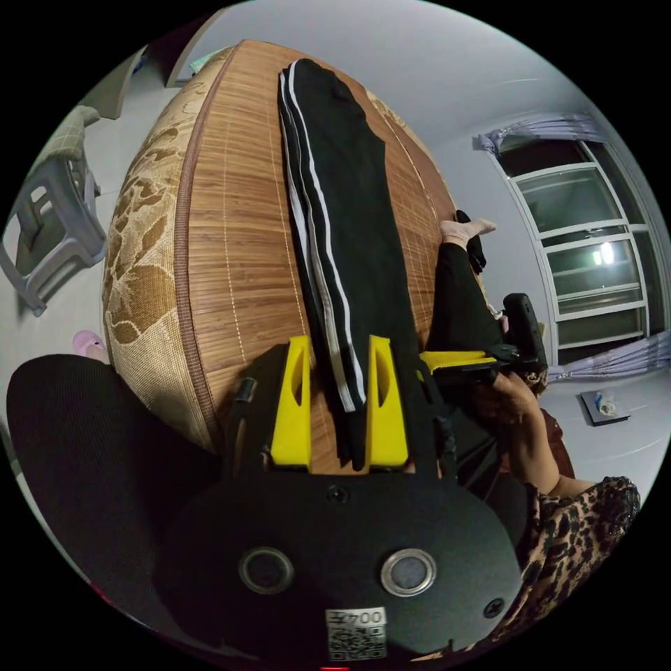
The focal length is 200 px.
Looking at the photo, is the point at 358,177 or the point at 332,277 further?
the point at 358,177

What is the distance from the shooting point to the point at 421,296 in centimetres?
52.0

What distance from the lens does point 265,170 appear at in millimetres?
222

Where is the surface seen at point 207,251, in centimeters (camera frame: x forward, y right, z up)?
(17.6, -14.6, 9.9)

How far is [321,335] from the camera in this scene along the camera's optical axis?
0.856 ft

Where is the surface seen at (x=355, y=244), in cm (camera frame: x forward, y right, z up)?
(28.7, 2.6, 15.2)

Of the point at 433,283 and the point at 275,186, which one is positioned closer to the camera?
the point at 275,186

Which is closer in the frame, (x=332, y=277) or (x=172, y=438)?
(x=172, y=438)

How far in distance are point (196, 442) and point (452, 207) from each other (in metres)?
1.813

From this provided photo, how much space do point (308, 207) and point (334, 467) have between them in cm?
38.1

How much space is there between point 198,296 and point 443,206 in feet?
4.342

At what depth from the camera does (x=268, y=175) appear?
226mm

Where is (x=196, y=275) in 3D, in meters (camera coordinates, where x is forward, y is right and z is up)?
(0.169, -0.150, 0.070)

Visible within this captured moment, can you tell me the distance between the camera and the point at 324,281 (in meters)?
0.234

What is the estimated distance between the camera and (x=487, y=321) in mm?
479

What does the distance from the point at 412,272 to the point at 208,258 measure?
48.2cm

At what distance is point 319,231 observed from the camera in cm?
23.3

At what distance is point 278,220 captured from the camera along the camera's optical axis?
0.781 feet

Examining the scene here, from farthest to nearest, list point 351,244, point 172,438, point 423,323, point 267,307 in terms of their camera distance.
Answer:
point 423,323 → point 351,244 → point 267,307 → point 172,438

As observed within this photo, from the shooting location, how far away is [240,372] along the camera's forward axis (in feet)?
0.638

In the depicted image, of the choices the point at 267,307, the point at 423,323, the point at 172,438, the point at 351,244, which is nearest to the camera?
the point at 172,438

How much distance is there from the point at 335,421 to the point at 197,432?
184 millimetres

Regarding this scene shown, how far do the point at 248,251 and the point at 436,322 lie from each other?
507 mm
